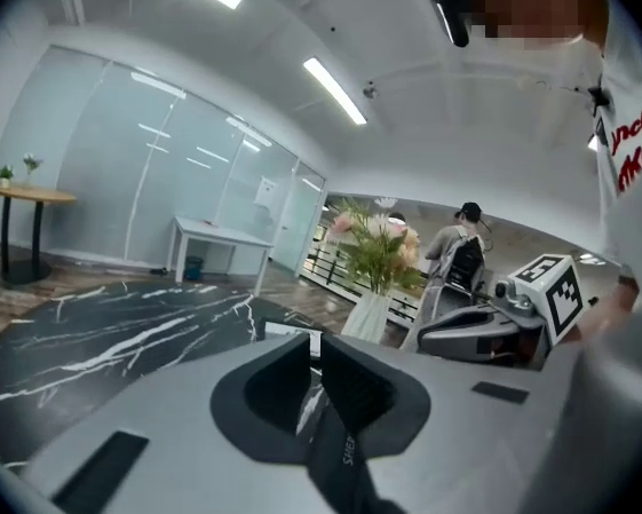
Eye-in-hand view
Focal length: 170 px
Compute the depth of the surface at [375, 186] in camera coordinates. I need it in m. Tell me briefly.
3.13 metres, roughly.
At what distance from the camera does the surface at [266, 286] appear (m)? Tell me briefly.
Approximately 2.72 metres.
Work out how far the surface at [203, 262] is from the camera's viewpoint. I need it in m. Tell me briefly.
2.25 metres or so.
